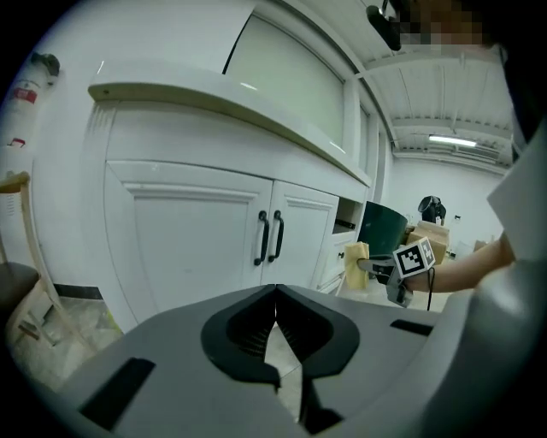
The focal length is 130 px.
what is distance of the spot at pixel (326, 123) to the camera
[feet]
4.1
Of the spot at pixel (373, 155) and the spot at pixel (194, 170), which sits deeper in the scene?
spot at pixel (373, 155)
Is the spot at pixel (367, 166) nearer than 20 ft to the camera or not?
Yes.
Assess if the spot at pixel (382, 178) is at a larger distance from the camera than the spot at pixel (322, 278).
Yes.
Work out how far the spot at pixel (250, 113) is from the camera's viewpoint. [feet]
0.6
